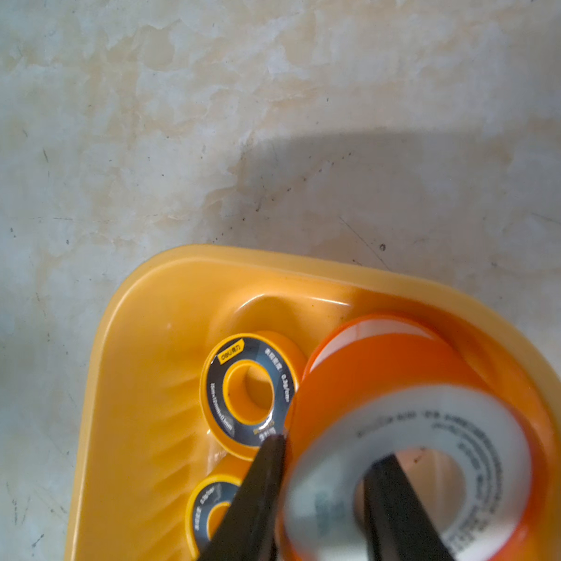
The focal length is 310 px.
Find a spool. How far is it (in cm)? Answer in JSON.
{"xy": [253, 365], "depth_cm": 14.9}
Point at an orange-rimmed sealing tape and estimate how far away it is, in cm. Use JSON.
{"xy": [391, 394], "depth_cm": 7.0}
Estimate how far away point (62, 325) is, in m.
0.22
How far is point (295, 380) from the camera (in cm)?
14.0
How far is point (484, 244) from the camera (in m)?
0.14
